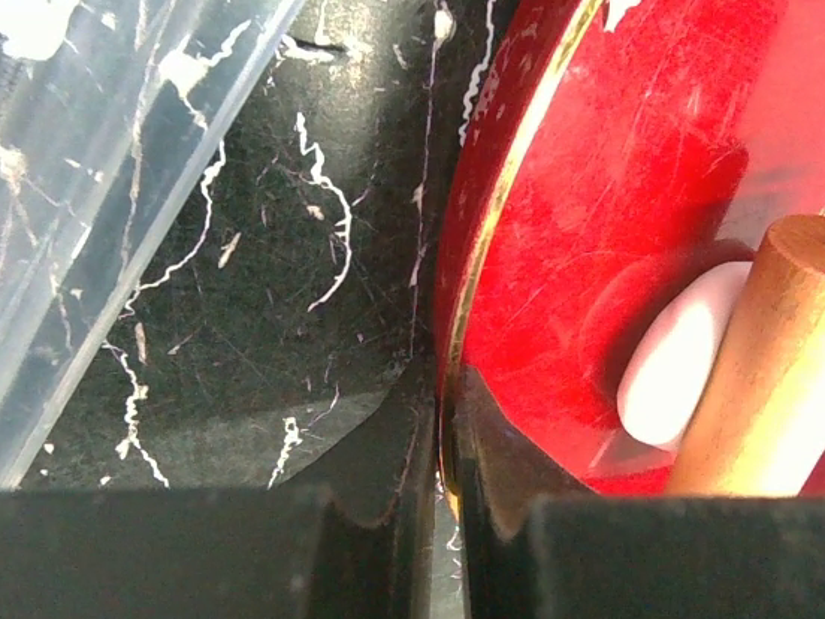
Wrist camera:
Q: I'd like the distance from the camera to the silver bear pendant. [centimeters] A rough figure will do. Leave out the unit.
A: Not in this picture.
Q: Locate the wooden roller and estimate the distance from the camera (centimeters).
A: (801, 358), 14cm
